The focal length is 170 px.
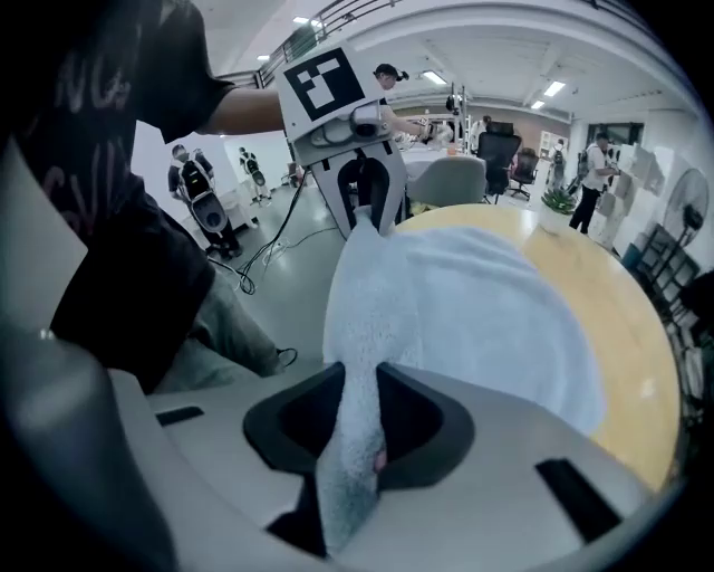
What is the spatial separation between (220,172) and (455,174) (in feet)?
11.664

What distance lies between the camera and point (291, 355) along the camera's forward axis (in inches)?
39.62

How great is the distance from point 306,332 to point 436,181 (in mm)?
1209

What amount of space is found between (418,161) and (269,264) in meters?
1.767

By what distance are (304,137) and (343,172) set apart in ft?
0.188

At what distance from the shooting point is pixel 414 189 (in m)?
0.851

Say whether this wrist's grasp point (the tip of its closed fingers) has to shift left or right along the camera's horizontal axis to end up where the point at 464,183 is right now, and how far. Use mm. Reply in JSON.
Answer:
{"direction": "right", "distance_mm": 511}

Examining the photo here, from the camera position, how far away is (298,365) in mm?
952

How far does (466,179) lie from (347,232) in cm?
82.6

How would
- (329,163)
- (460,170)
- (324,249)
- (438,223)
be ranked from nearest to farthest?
(329,163) → (438,223) → (460,170) → (324,249)

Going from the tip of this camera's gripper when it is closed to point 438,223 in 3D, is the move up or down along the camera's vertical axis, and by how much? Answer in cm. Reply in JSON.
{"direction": "up", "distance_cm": 16.2}

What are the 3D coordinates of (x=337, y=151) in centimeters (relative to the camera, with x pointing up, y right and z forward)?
(13.7, -2.6, 15.0)

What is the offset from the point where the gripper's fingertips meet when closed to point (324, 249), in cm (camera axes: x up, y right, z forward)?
(39.9, -40.3, 166.3)

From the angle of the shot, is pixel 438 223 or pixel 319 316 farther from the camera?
pixel 319 316

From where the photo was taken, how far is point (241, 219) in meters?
2.696

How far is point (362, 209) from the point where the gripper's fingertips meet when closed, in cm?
17.7

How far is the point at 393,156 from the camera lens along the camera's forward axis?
0.157 metres

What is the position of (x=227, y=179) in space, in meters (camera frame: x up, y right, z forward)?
(1.828, -2.411, 2.247)

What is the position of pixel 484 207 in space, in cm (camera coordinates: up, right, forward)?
(17.0, 27.8, 31.5)

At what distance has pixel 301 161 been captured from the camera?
0.152 metres

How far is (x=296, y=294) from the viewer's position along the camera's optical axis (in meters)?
1.392

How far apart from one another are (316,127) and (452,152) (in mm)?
1216

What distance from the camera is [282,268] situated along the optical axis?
1683mm

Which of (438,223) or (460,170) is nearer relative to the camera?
(438,223)

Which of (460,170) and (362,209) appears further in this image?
(460,170)

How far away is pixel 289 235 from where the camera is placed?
2196mm

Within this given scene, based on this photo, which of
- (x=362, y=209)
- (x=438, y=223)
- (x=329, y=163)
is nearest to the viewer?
(x=329, y=163)
